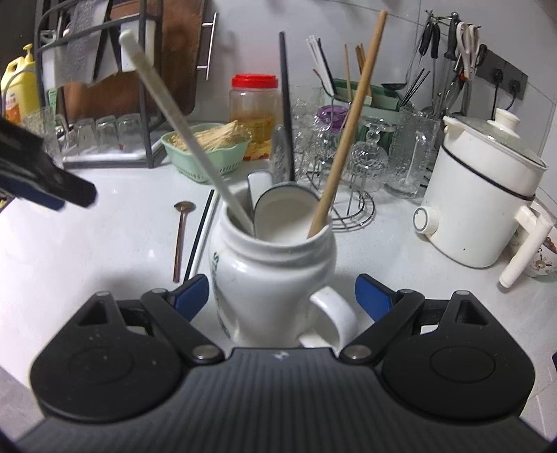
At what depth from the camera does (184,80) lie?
44.6 cm

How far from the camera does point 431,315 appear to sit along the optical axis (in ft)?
0.261

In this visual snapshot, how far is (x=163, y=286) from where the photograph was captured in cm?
24.3

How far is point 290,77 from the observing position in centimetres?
50.9

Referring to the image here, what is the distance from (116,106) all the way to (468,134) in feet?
2.143

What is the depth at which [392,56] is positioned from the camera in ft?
1.516

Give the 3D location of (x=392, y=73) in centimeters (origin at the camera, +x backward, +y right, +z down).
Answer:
(-48.5, 25.3, -32.3)

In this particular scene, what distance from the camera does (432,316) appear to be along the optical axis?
3.13 inches

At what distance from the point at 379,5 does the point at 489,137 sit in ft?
1.336

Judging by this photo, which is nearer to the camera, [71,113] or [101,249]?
[101,249]

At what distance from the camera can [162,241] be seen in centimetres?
29.7

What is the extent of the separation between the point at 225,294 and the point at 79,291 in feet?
0.676

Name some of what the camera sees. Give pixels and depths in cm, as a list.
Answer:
- counter (87, 251): 26.2 cm

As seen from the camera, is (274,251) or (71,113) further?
(71,113)

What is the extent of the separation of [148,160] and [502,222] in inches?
23.09

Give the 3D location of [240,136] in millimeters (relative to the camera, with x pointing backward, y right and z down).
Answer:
(-402, -68, -128)

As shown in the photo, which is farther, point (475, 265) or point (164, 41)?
point (164, 41)

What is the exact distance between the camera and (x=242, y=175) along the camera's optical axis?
45.4cm
